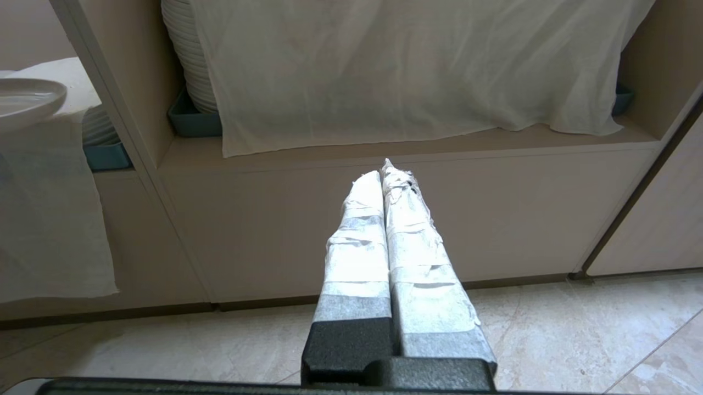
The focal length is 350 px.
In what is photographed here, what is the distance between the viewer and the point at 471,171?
587 mm

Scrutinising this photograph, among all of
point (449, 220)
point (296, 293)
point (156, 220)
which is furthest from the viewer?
point (296, 293)

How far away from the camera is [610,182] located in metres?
0.634

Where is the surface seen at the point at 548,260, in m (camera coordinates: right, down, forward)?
(0.429, 0.132, 0.767)

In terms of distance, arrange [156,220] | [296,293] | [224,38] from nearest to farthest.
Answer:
[224,38], [156,220], [296,293]

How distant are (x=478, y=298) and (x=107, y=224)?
2.494ft

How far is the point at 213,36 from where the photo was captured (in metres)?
0.496

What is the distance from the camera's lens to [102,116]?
518mm

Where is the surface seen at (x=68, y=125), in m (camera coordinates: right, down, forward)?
(-0.394, -0.104, 0.488)

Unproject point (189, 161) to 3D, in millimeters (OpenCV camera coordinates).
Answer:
(-253, -61, 547)

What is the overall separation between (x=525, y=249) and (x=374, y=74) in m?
0.482

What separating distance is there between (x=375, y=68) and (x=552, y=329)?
2.154 ft

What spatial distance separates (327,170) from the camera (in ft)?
1.836

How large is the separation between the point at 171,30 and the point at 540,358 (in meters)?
0.889

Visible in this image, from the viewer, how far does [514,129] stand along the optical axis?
59.9 cm

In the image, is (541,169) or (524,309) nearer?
(541,169)

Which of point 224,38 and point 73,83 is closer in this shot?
point 224,38

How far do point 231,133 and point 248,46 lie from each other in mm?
137

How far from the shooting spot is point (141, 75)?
0.503 meters

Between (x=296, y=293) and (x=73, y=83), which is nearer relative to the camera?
(x=73, y=83)

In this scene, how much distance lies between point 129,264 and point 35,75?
36.2 centimetres

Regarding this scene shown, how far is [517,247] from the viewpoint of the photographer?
729 mm

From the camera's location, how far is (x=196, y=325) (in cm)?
78.4
